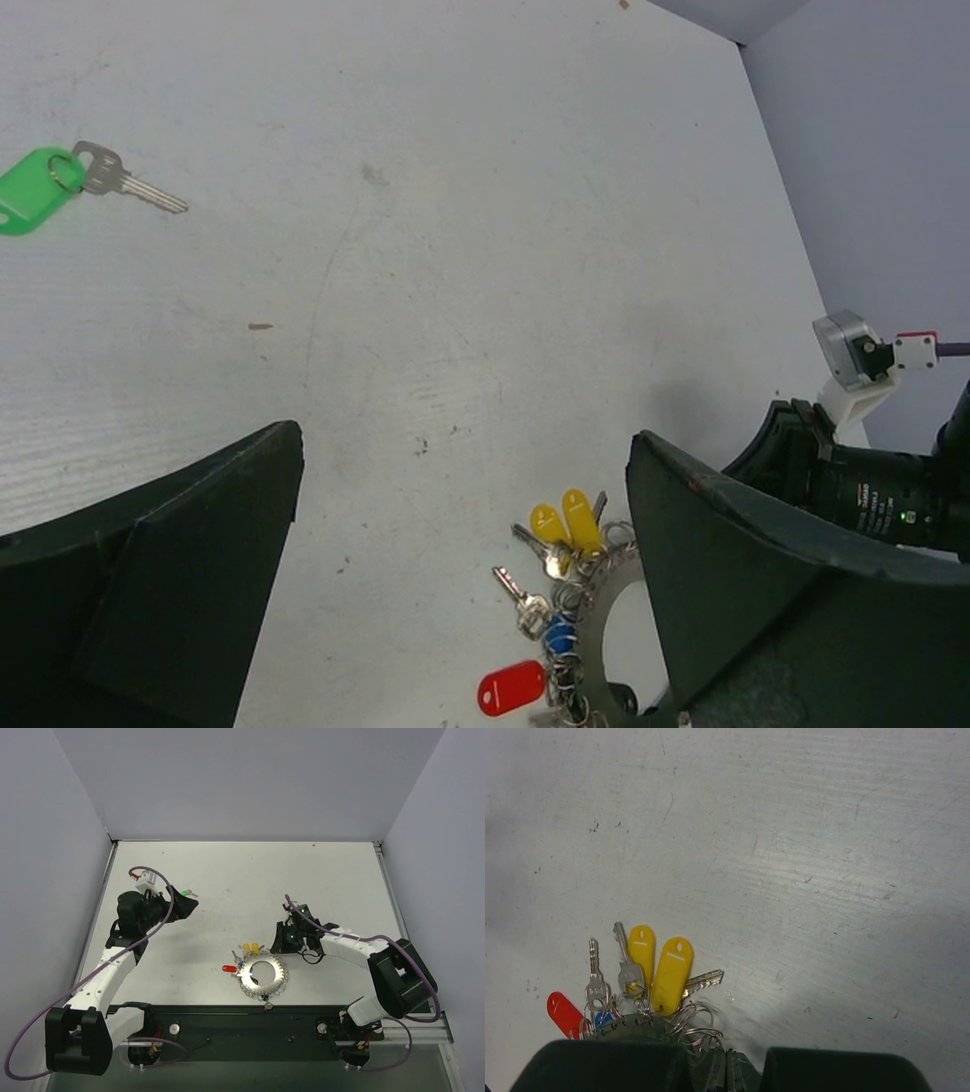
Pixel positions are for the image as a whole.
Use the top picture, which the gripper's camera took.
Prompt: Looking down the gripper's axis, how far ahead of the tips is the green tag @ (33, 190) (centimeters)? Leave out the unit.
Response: 14.4

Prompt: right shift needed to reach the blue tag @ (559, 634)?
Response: Yes.

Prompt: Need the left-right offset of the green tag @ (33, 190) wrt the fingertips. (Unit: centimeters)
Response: left by 19.7

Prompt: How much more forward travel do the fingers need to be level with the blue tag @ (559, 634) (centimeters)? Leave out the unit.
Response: 2.6

